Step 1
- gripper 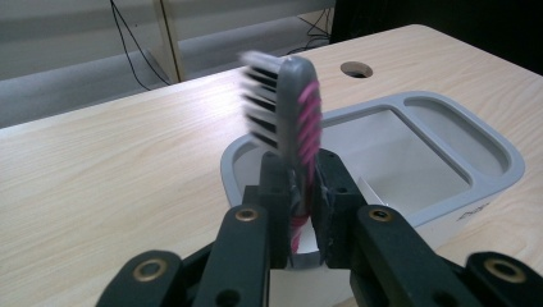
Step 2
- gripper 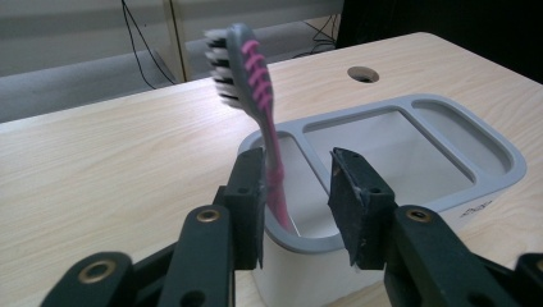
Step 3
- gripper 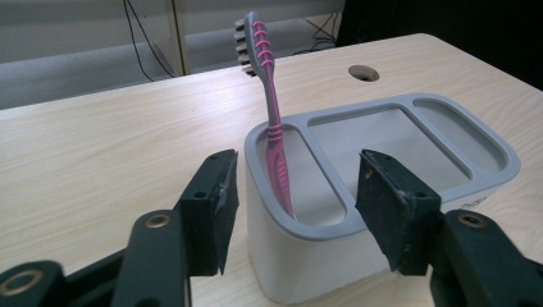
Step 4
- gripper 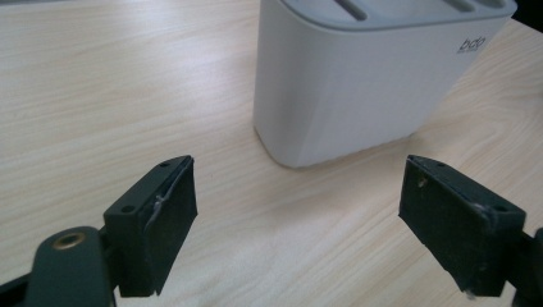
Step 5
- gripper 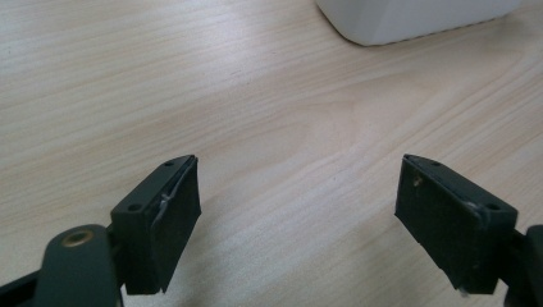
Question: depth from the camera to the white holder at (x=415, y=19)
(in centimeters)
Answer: 16.4 cm.

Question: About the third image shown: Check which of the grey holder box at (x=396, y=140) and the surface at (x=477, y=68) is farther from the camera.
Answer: The farther one is the surface at (x=477, y=68).

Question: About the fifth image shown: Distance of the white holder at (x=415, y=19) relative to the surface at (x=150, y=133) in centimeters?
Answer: I get 16.3 cm.

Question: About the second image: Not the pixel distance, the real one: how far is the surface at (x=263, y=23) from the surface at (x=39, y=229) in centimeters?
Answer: The distance is about 155.6 cm.

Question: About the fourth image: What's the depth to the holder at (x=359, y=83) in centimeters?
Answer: Maybe 15.0 cm.

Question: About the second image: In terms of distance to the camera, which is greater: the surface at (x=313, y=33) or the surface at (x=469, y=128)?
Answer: The surface at (x=313, y=33) is farther.

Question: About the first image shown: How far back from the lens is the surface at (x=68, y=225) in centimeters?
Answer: The depth is 22.9 cm.

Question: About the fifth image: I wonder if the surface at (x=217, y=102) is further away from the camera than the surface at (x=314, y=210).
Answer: Yes

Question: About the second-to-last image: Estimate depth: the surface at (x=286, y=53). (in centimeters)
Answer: I'd estimate 14.2 cm.

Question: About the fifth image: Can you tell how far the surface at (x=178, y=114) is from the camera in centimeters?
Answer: It's about 14.1 cm away.

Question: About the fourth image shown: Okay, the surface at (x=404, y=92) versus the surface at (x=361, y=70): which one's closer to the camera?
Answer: Pretty sure it's the surface at (x=361, y=70).

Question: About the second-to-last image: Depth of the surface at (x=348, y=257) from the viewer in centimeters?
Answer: 17.3 cm or so.

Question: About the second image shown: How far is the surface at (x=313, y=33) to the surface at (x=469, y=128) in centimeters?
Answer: Looks like 213.8 cm.

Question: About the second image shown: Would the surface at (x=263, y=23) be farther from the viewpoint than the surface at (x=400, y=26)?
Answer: Yes

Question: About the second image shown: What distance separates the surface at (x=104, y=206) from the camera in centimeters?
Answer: Estimated at 24.3 cm.

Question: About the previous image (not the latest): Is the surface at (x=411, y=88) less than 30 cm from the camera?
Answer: Yes

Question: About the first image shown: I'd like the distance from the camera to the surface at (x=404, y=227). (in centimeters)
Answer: Estimated at 6.6 cm.

